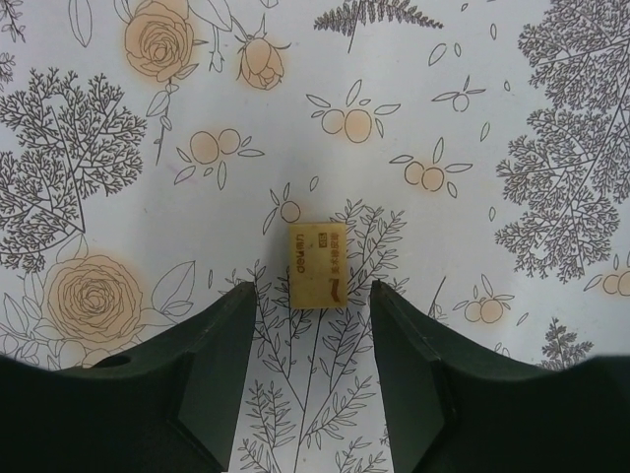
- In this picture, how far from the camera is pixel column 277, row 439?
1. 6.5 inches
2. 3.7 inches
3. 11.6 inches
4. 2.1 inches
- 1
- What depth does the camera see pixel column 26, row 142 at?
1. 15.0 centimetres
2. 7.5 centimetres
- 1
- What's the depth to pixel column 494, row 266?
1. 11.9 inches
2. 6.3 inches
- 2
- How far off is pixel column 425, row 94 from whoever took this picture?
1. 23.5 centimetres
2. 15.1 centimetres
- 2
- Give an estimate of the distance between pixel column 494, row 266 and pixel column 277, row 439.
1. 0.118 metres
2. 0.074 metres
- 1
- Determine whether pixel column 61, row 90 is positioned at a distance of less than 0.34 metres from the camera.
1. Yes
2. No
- 1
